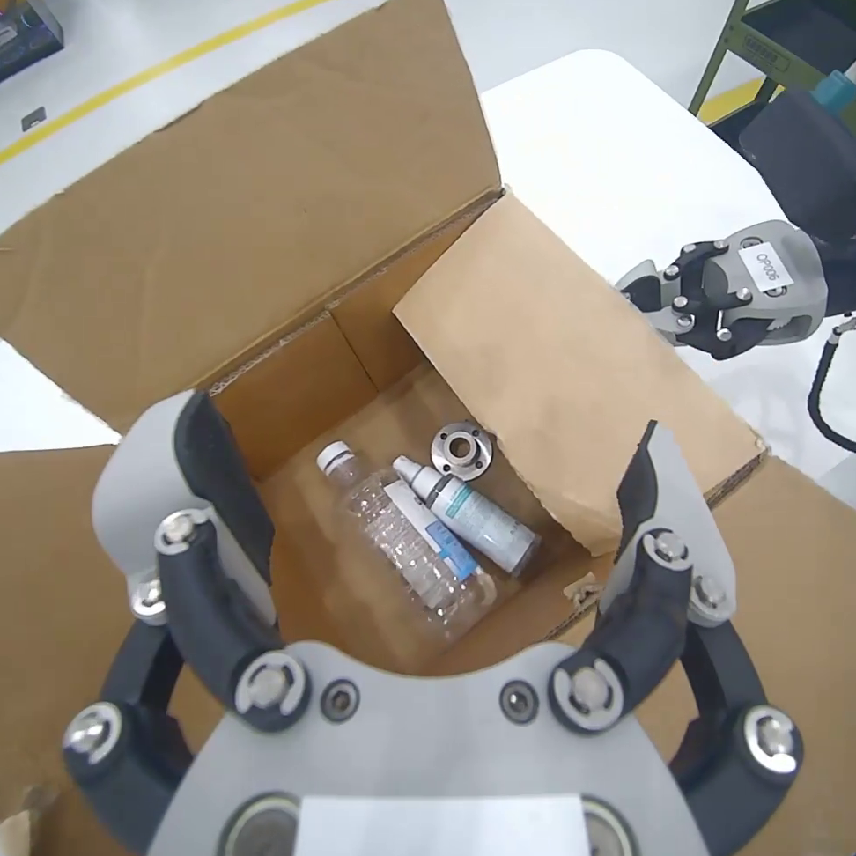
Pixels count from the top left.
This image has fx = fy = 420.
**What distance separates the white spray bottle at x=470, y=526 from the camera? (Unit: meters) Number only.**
0.328

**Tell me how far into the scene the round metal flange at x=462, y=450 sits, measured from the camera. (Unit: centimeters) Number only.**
36.7

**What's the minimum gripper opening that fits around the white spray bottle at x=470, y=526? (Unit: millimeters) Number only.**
36

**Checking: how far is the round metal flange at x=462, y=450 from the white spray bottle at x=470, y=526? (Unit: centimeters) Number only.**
6.8

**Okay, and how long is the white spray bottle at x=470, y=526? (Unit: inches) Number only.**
5.2

